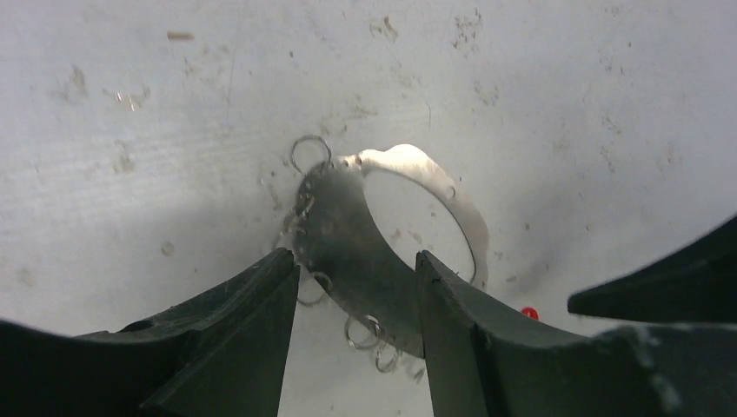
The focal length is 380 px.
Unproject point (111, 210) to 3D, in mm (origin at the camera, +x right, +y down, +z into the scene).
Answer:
(-124, -1, 182)

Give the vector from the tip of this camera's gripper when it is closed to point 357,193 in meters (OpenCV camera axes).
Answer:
(0.000, -0.029, 0.089)

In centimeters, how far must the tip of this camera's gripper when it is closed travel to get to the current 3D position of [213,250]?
9.4

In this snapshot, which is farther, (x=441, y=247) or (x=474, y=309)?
(x=441, y=247)

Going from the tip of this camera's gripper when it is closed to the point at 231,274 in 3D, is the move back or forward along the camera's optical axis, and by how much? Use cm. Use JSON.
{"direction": "forward", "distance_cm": 5.7}

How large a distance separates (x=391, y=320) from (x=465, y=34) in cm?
21.1

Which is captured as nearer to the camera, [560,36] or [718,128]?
[560,36]

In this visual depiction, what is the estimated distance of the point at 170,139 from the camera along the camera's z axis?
0.630ft

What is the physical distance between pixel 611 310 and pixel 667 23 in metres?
0.351

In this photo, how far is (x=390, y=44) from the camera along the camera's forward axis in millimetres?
247

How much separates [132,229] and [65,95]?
0.225 feet

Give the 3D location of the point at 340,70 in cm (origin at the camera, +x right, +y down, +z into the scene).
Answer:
(-1.6, -8.8, 23.2)

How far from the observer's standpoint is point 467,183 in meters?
0.277

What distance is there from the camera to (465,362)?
0.069 metres

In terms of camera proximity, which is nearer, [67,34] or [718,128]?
[67,34]

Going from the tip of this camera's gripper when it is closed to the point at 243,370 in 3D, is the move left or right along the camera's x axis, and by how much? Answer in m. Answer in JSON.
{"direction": "left", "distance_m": 0.024}

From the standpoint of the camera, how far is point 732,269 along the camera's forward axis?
0.179 metres

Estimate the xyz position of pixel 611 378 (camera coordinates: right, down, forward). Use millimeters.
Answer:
(22, 15, 33)

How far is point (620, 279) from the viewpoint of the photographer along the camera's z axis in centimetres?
21.5

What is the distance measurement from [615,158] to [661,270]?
7.62 inches

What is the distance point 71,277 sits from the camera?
0.575 feet

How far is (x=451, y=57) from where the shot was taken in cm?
26.8

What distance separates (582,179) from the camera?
334mm

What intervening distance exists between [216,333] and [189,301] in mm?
20

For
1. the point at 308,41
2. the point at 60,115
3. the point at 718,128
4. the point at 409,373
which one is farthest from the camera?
the point at 718,128

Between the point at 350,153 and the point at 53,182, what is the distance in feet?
0.496

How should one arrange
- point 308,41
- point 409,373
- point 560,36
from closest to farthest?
point 308,41 → point 409,373 → point 560,36
